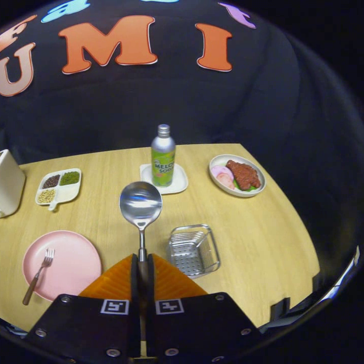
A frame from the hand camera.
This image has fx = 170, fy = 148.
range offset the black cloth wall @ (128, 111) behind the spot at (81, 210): 19.9 cm
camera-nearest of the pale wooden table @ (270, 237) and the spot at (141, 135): The pale wooden table @ (270, 237)
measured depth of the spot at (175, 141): 74.2 cm
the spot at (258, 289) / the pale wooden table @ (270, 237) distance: 15.9 cm
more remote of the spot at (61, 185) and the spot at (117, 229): The spot at (61, 185)
